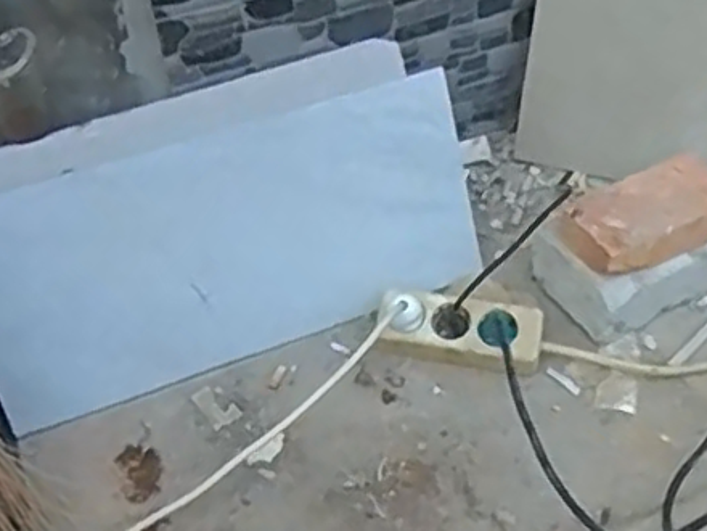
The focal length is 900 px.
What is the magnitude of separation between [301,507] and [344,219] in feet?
0.91

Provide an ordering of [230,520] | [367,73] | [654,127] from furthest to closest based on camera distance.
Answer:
1. [654,127]
2. [367,73]
3. [230,520]

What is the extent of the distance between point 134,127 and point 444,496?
1.425 feet

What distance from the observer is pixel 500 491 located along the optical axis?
0.79 meters

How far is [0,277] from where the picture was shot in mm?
795

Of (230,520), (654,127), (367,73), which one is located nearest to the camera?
(230,520)

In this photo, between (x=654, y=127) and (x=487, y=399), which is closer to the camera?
(x=487, y=399)

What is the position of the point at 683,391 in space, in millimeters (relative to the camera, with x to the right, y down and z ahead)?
(311, 119, 851)

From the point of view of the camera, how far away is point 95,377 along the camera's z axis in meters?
0.86

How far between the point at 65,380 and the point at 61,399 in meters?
0.02

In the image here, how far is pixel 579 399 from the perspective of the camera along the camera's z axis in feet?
2.81

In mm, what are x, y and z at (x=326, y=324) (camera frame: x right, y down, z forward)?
(-27, 60, 918)

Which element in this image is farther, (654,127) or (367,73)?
(654,127)

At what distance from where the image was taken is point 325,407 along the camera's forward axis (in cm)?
86.2

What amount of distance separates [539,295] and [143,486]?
1.423 feet

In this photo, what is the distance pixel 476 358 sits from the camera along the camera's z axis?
0.86m

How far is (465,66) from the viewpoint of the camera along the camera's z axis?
3.358ft

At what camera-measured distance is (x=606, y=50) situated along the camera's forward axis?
98.0cm

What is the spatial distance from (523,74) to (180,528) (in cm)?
63.4

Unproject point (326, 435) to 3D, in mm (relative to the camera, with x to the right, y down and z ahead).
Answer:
(-25, 159, 842)

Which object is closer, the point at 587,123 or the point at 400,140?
the point at 400,140

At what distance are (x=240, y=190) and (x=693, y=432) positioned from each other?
0.47 m

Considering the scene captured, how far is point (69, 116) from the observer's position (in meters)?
0.89
